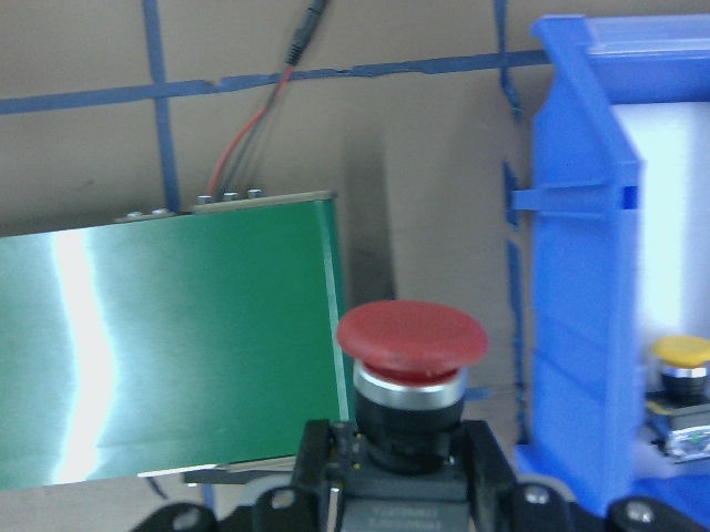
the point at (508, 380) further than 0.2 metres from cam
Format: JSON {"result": true}
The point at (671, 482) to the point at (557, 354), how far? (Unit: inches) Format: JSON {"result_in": 5.5}
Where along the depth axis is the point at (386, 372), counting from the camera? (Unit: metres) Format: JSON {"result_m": 0.136}
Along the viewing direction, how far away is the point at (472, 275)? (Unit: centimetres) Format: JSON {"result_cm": 37.6}
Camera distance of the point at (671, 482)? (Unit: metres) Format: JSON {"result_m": 0.365}
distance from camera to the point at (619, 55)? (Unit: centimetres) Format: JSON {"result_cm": 29.4}
